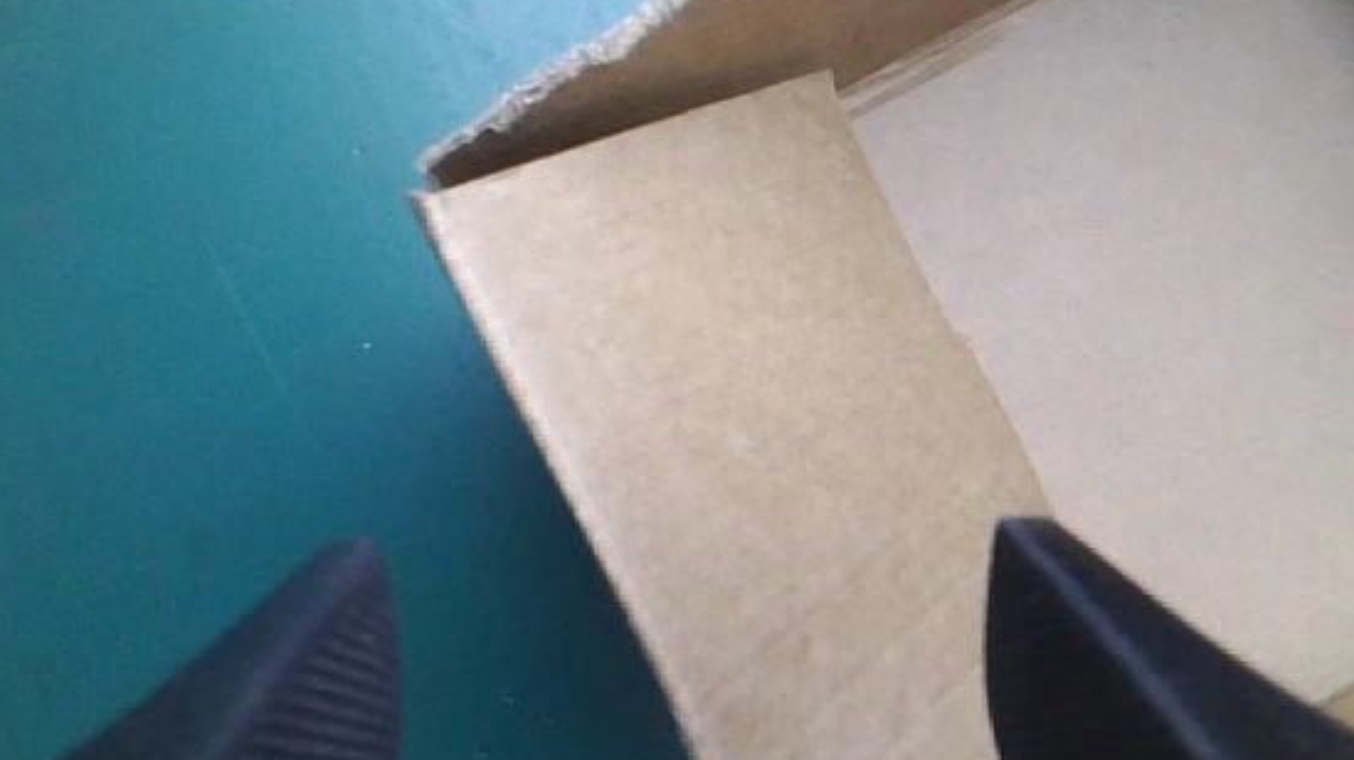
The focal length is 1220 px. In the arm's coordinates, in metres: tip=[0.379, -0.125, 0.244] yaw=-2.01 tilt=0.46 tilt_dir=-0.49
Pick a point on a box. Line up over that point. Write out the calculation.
Box: at (1113, 257)
Spot straight below the gripper: (669, 502)
Error right in the picture ≈ 0.104 m
Error up in the picture ≈ 0.053 m
Picture right, in the arm's axes = (cos(yaw), sin(yaw)) = (cos(-2.01), sin(-2.01)) = (-0.425, -0.905)
Picture up, in the arm's axes = (-sin(yaw), cos(yaw)) = (0.905, -0.425)
Move = error right × picture right + error up × picture up = 0.104 × (-0.425, -0.905) + 0.053 × (0.905, -0.425) = (0.004, -0.117) m
Target = tip + move = (0.379, -0.125) + (0.004, -0.117) = (0.383, -0.242) m
Distance to move = √(0.004² + (-0.117)²) = 0.117 m
Lined up before moving (within 0.02 m)? 0.117 ≥ 0.02, so no
